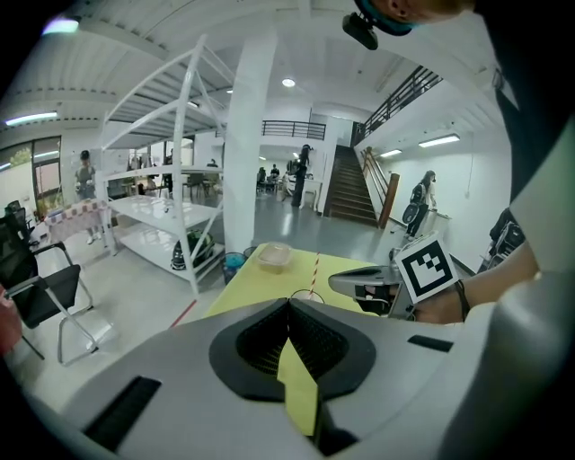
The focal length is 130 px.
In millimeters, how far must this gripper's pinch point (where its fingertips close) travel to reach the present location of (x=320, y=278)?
437

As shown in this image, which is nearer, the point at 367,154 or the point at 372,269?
the point at 372,269

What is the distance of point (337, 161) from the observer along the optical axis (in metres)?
2.572

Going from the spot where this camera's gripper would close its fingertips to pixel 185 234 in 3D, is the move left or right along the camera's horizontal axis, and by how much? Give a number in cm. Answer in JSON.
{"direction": "left", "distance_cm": 72.6}

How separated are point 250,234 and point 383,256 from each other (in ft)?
6.264

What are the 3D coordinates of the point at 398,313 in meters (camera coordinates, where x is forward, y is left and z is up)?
(0.130, -0.144, -0.105)

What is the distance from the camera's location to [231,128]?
92.0 centimetres

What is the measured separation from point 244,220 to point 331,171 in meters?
2.201

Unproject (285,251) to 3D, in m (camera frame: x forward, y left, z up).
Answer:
(0.578, 0.006, -0.084)

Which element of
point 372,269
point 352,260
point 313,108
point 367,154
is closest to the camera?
point 372,269

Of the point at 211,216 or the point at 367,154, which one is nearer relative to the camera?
the point at 211,216

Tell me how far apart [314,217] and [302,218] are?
33.1cm

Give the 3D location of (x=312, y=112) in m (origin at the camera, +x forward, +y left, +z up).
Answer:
(5.211, -1.221, 5.671)

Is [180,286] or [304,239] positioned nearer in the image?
[180,286]

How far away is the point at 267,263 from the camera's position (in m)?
0.482

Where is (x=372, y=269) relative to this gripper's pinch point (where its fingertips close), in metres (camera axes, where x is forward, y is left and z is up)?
(0.109, -0.148, -0.015)

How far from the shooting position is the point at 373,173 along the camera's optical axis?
352.2cm

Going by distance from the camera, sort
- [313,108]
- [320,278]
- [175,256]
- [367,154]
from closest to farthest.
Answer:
[320,278], [175,256], [367,154], [313,108]

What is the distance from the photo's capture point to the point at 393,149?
3490 mm

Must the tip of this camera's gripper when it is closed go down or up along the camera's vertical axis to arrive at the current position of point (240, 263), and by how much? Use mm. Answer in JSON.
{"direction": "down", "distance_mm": 234}

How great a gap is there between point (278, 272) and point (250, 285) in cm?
11.9

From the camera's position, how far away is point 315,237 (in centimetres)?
209.2

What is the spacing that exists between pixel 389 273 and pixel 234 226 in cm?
125.0

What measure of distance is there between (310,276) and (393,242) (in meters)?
2.692

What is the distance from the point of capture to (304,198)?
3.437m

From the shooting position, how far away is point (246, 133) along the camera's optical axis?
0.934m

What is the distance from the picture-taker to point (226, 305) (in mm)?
342
